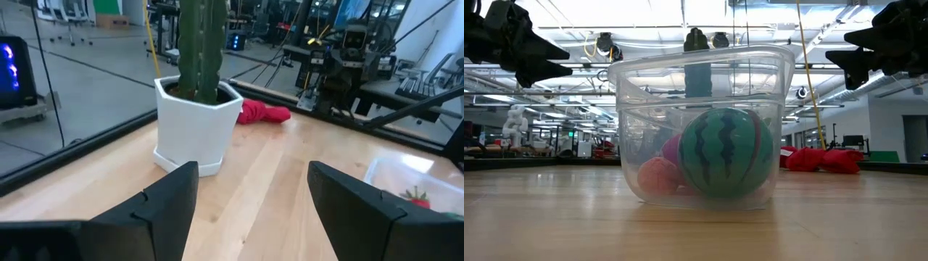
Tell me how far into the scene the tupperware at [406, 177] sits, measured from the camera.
Maybe 1.3 feet.

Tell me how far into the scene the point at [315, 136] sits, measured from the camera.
Maybe 2.1 feet.

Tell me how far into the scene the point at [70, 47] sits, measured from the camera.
Maybe 13.3 feet.

